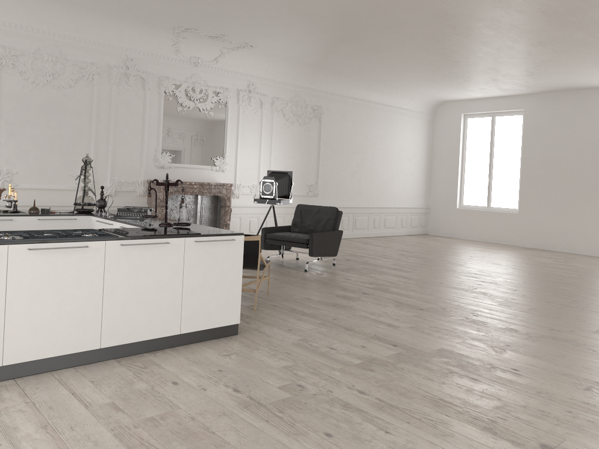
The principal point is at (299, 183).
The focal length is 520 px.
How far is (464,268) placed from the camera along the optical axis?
887 centimetres

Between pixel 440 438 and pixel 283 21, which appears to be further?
pixel 283 21

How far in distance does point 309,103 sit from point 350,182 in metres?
2.30

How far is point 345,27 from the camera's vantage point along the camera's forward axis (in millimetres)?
8145

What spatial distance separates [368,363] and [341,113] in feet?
29.6

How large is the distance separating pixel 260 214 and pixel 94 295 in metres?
7.25

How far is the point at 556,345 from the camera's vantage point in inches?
183

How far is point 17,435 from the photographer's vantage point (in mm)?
2616

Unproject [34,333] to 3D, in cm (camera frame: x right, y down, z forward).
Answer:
(-173, 98, 338)

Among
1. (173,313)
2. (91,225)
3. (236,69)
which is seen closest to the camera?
(173,313)

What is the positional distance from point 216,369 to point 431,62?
8.15m

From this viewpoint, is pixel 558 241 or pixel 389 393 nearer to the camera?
pixel 389 393

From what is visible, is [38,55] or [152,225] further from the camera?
[38,55]

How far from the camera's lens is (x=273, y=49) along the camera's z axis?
9.77 m

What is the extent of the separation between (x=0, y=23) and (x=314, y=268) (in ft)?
19.3

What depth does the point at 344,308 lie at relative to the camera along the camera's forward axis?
5.60 meters

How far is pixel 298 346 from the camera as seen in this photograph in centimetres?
425

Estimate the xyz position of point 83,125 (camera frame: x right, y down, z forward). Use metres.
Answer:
(-3.50, -0.94, 8.39)

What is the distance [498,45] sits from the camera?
344 inches

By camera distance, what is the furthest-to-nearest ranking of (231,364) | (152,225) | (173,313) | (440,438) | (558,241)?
(558,241) > (152,225) > (173,313) > (231,364) > (440,438)

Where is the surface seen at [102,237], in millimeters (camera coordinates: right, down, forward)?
(-1407, 384, 3685)

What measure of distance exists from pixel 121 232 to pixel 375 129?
10036mm

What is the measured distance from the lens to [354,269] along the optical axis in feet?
27.0
